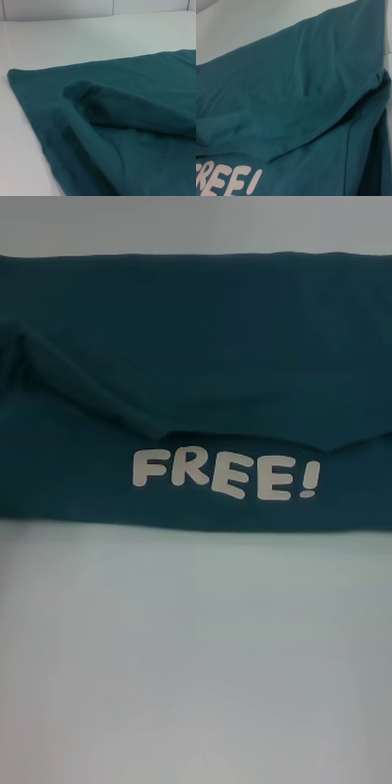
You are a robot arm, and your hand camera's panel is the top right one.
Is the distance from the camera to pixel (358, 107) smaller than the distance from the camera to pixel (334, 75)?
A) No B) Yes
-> B
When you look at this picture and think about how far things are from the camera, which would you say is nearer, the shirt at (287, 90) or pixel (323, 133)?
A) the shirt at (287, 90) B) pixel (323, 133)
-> B
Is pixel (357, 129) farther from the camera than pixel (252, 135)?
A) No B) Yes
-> A
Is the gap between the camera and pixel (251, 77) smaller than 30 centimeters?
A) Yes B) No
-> B
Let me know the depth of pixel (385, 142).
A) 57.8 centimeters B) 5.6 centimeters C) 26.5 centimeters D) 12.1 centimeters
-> C
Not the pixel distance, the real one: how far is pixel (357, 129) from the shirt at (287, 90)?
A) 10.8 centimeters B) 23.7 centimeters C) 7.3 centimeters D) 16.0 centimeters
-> D
